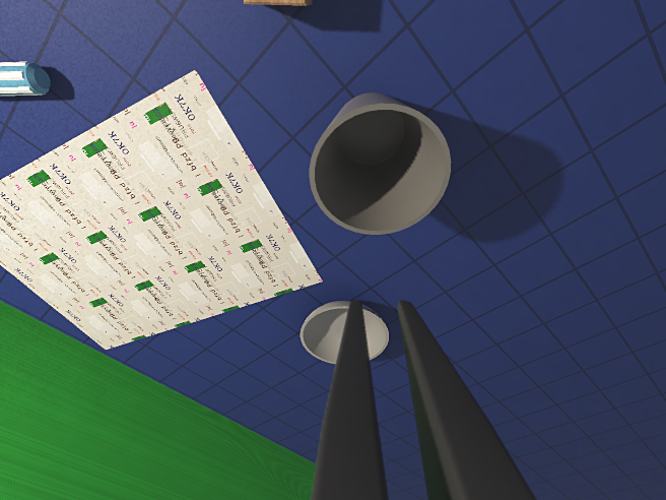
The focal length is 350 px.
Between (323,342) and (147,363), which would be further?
(147,363)

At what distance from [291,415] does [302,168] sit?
14.89 inches

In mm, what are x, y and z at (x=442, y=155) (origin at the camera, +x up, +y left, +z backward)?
(52, -60, -192)

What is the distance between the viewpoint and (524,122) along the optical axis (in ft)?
0.831

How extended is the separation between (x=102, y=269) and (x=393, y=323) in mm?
308

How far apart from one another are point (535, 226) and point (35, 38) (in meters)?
0.402

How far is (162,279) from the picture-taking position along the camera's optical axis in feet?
1.164

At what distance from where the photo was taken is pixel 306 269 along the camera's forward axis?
1.118 ft

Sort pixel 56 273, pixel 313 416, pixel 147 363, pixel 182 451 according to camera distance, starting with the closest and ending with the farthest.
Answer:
pixel 56 273 < pixel 147 363 < pixel 313 416 < pixel 182 451

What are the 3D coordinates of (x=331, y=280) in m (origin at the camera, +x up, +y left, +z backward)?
(-0.031, 0.001, -0.349)

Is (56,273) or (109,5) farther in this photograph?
(56,273)

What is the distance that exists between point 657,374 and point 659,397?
54 mm

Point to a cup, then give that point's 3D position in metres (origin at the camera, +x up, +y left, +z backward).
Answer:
(379,166), at (0.065, -0.036, -0.268)

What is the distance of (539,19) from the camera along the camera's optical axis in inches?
8.53

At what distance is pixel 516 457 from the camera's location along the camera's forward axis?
554 millimetres

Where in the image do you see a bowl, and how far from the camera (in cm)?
[331,327], 38.4 cm

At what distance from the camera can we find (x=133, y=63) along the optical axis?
0.236m

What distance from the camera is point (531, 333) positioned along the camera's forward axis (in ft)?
1.264

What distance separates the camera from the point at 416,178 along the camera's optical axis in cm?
22.8
